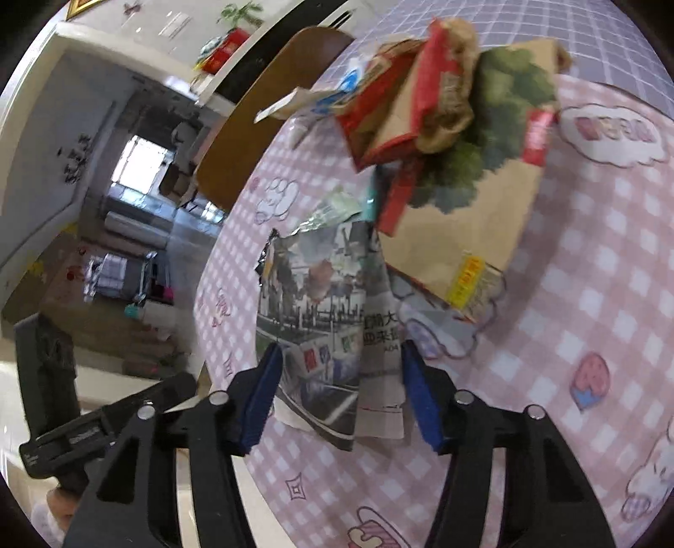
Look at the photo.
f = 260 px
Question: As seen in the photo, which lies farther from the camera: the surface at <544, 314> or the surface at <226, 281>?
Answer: The surface at <226, 281>

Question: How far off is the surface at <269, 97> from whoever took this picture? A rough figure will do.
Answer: 0.38 m

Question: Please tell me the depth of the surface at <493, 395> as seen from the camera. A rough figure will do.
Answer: 0.10 m

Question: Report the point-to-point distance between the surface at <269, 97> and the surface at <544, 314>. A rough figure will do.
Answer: 0.51 m

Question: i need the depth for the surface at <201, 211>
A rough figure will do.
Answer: 3.23 m

